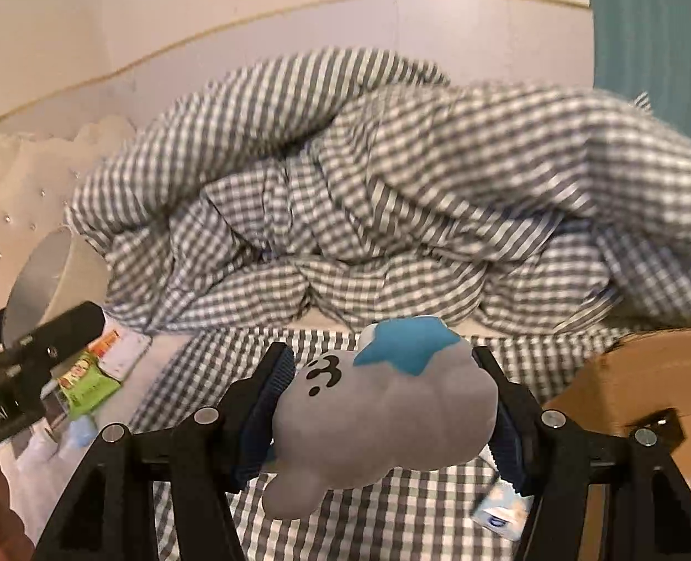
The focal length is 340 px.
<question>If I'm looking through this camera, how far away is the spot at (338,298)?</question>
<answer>46.2 centimetres</answer>
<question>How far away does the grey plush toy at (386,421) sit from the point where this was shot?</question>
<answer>7.5 centimetres</answer>
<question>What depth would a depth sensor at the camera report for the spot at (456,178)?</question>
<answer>34.6 centimetres</answer>
